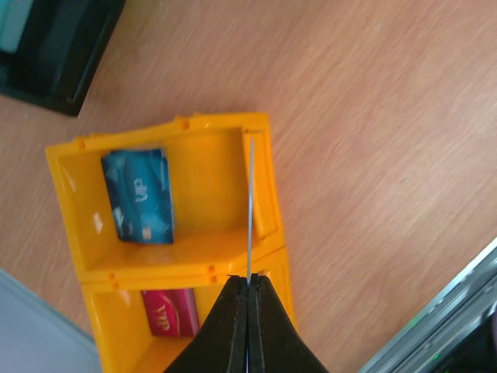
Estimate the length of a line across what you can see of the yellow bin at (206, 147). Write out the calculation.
True size ≈ 18.3 cm
Edge pixels: (74, 264), (281, 222)
Size in the image = √((281 − 74)² + (264 − 222)²) = 211 px
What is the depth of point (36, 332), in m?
0.40
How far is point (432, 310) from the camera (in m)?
0.30
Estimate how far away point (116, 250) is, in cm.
28.9
